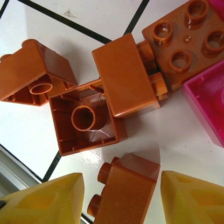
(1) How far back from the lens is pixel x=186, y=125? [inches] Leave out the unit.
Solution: 3.8
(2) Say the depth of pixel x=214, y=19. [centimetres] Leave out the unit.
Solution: 7.8
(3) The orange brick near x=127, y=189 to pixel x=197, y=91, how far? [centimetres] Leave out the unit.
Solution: 5.4
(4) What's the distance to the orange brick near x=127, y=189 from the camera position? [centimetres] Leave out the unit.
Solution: 7.6
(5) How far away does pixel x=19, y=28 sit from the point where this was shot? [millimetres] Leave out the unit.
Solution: 136
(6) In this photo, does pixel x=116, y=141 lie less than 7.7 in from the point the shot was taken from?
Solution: Yes
